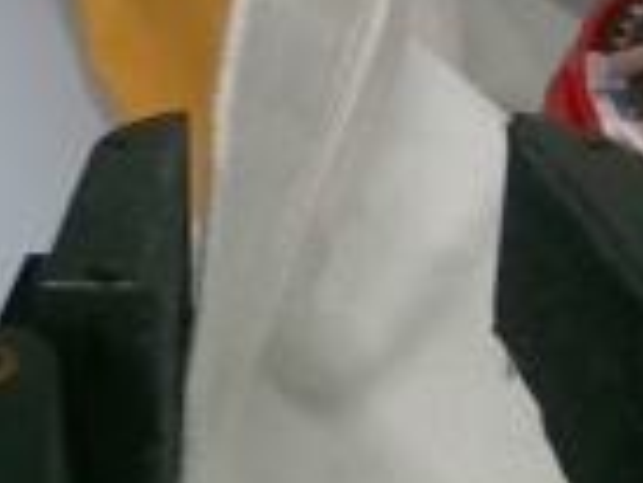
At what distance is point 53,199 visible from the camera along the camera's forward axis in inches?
9.90

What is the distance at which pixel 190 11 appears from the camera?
0.26 metres

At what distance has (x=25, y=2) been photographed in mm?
275

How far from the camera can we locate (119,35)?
256 mm

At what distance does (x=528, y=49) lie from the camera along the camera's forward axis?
274mm

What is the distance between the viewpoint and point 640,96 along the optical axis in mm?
187
